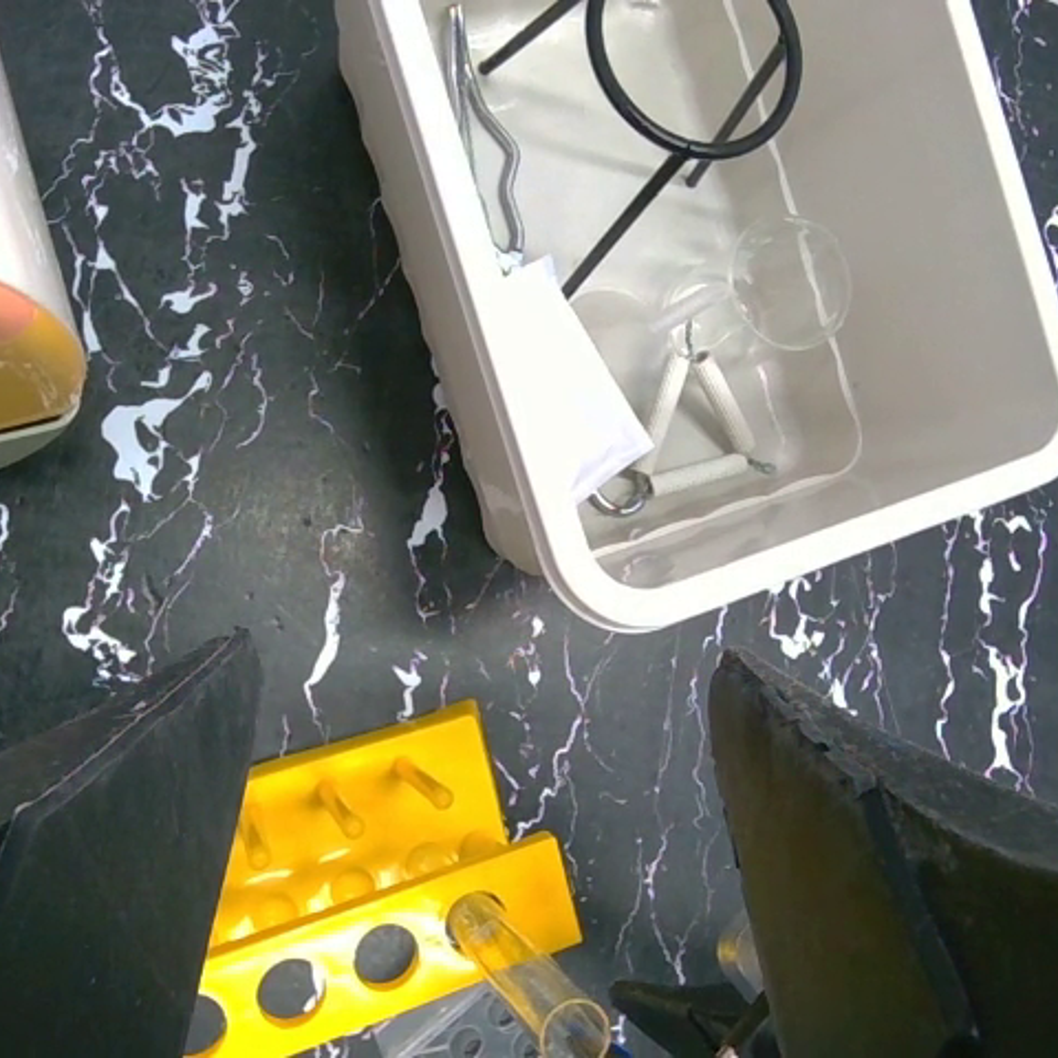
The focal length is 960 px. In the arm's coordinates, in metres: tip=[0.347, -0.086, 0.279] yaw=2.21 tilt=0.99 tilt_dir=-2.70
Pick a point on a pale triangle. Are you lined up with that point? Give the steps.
Pale triangle: pixel (702, 430)
Spot straight below the gripper: (300, 629)
Offset right in the image ≈ 0.185 m
Offset up in the image ≈ 0.095 m
Image right, in the arm's axes = (cos(yaw), sin(yaw)) = (cos(2.21), sin(2.21)) = (-0.597, 0.803)
Image up, in the arm's axes = (-sin(yaw), cos(yaw)) = (-0.803, -0.597)
Move = offset right * image right + offset up * image up = 0.185 * (-0.597, 0.803) + 0.095 * (-0.803, -0.597) = (-0.187, 0.092) m
Goal = tip + move = (0.347, -0.086) + (-0.187, 0.092) = (0.160, 0.006) m
Length of the move = sqrt((-0.187)^2 + 0.092^2) = 0.208 m
Lined up (within 0.02 m)? 0.208 >= 0.02, so no
